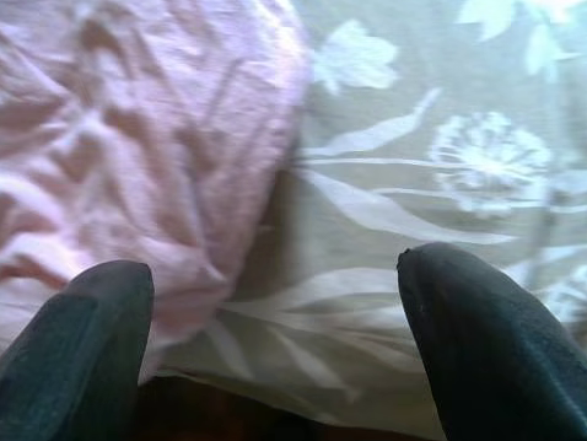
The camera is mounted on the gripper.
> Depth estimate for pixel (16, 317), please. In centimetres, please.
22.2
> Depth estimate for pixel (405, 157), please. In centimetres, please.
26.1
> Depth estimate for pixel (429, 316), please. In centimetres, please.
9.0
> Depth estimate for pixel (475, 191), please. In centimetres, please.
25.5
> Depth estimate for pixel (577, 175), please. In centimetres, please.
25.3
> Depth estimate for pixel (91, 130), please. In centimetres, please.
21.4
